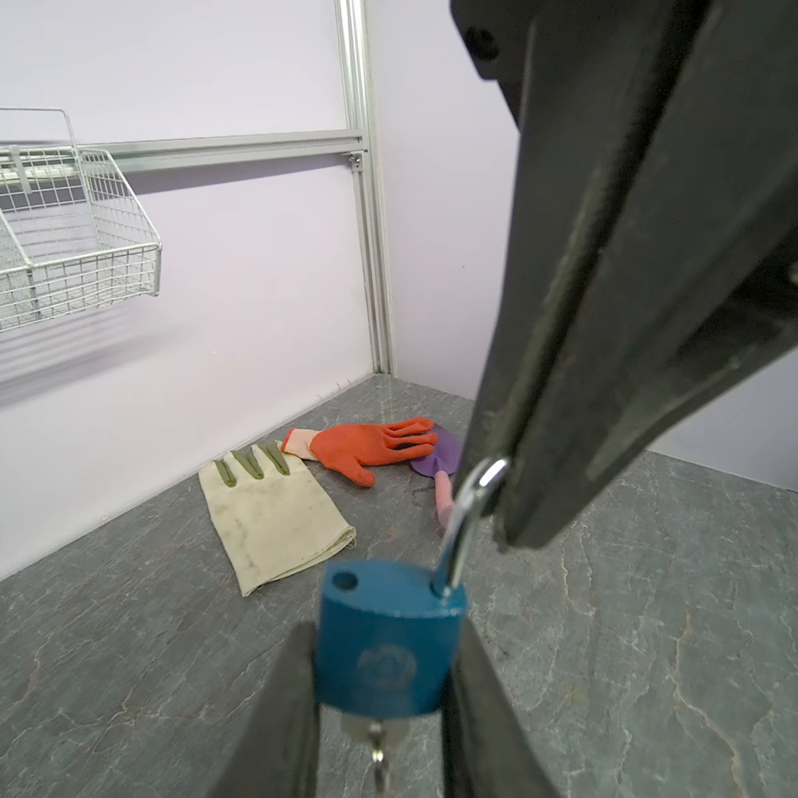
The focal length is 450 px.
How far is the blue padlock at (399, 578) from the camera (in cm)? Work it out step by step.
Actual size ≈ 2.2 cm
Edges: (341, 562), (467, 597)
Apparent size = √((467 - 341)² + (597 - 562)²) = 131 px
Distance = focal length × actual size / apparent size = 450 × 2.2 / 131 = 7.6 cm
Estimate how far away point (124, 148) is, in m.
0.503
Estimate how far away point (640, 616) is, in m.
0.376
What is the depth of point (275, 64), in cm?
64.6
